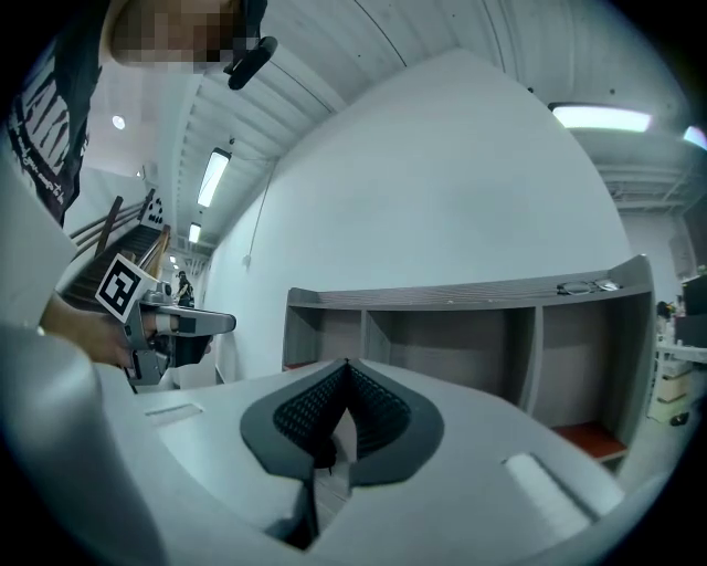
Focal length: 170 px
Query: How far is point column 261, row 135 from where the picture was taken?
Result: Approx. 1.30 metres.
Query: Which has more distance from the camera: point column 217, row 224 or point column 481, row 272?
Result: Point column 217, row 224.
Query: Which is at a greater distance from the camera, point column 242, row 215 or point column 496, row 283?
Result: Point column 242, row 215.
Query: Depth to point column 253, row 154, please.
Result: Approx. 1.52 metres.
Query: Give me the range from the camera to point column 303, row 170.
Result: Approx. 1.02 metres.
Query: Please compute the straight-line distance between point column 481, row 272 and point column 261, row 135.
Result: Approx. 2.17 metres.
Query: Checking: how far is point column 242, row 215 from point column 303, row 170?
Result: Approx. 1.59 metres.
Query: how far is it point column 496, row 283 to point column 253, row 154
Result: Approx. 2.41 metres.
